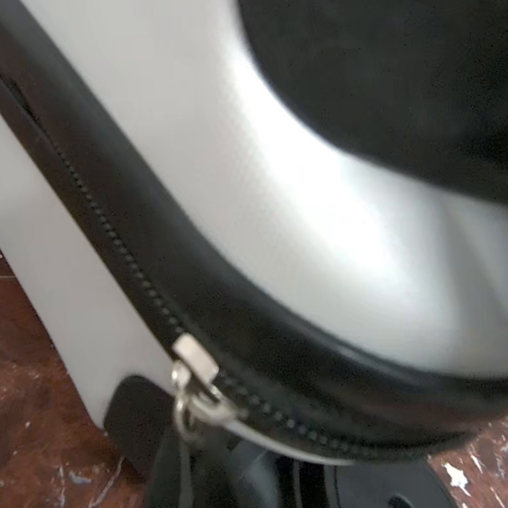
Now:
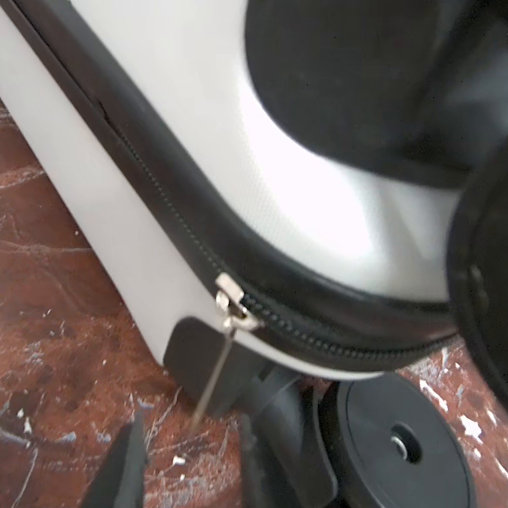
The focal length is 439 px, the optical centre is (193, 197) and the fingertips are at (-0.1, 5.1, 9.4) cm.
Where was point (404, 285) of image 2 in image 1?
[476, 353]
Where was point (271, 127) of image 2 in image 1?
[273, 104]
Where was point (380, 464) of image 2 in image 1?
out of view
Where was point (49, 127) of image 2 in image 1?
out of view
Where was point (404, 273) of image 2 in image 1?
[477, 335]
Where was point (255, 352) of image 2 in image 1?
[226, 429]
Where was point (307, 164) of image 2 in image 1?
[329, 163]
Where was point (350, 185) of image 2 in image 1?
[395, 197]
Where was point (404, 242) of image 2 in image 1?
[477, 288]
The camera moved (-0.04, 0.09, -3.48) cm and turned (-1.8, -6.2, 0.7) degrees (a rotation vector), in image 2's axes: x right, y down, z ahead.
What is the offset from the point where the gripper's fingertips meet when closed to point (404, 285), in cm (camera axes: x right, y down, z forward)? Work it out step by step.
Same point in image 1: (476, 353)
Lens distortion: small
Without the rotation = (476, 353) rotated by (1.8, 6.2, -0.7) degrees = (547, 346)
Disparity in x = 547 - 404 = 143 px
Pixels from centre = 547 - 193 = 354 px
Depth = (focal length * move right - pixels from centre * move ahead) / disparity = (439 * (-0.04) - 354 * (-3.48)) / 143 = (-17.56 - (-1231.92)) / 143 = 1214.36 / 143 = 8.5 cm
Right of the camera = (x - centre x) * depth / focal length = (404 - 193) * 8.5 / 439 = 4.1 cm
Down from the camera = (y - centre y) * depth / focal length = (285 - 197) * 8.5 / 439 = 1.7 cm
From the fingertips = (right, down, depth) - fingertips = (4.1, 1.7, 8.5) - (-0.1, 5.1, 9.4) = (4.2, -3.4, -0.9) cm
Between the fingers? no
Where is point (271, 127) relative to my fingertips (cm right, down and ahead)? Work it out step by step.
Same point in image 1: (273, 104)
Lens distortion: small
Without the rotation = (273, 104) rotated by (1.8, 6.2, -0.7) degrees = (323, 86)
Disparity in x = 323 - 271 = 52 px
Pixels from centre = 323 - 193 = 130 px
Depth = (focal length * move right - pixels from centre * move ahead) / disparity = (439 * (-0.04) - 130 * (-3.48)) / 52 = (-17.56 - (-452.4)) / 52 = 434.84 / 52 = 8.4 cm
Right of the camera = (x - centre x) * depth / focal length = (271 - 193) * 8.4 / 439 = 1.5 cm
Down from the camera = (y - centre y) * depth / focal length = (127 - 197) * 8.4 / 439 = -1.3 cm
From the fingertips = (right, down, depth) - fingertips = (1.5, -1.3, 8.4) - (-0.1, 5.1, 9.4) = (1.6, -6.4, -1.0) cm
Between the fingers? no
